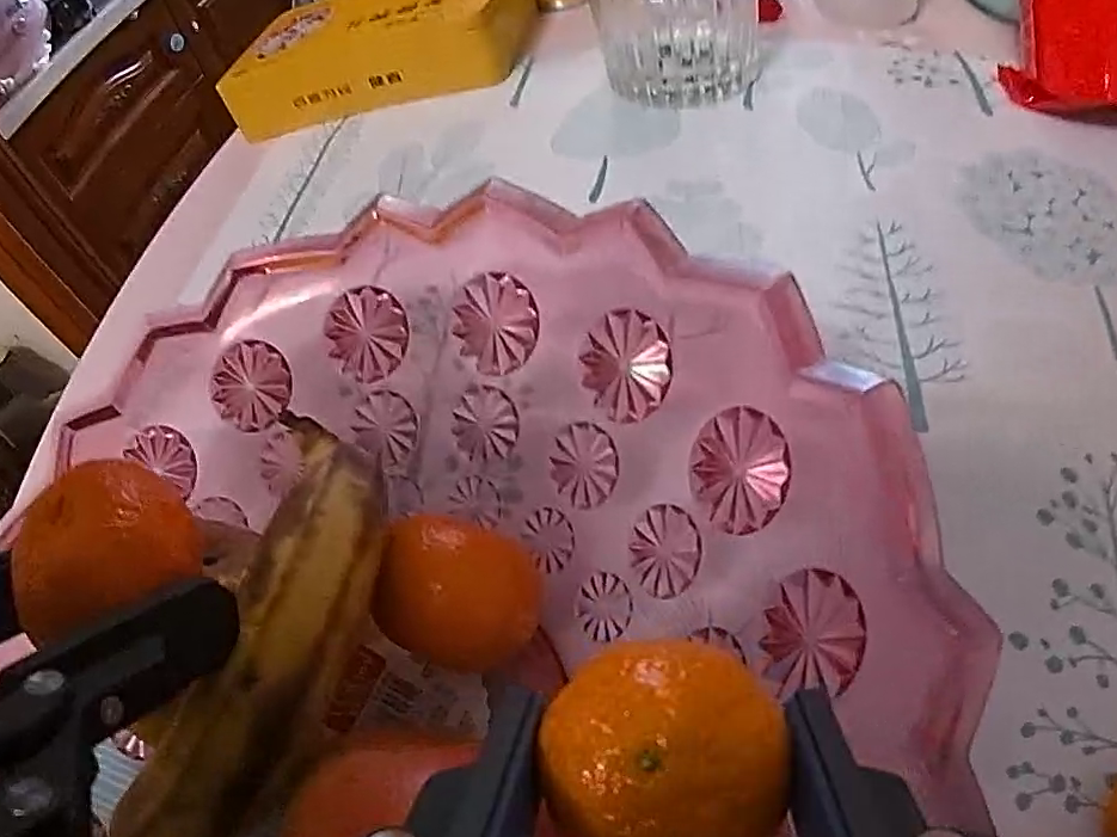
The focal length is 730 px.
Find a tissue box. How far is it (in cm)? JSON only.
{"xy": [445, 28], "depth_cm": 30.7}
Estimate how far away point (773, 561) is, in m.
0.161
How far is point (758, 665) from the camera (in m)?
0.159
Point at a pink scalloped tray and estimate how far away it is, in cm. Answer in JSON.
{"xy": [617, 400], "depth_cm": 19.0}
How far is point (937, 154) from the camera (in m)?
0.275
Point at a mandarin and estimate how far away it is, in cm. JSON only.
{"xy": [663, 755], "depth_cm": 9.7}
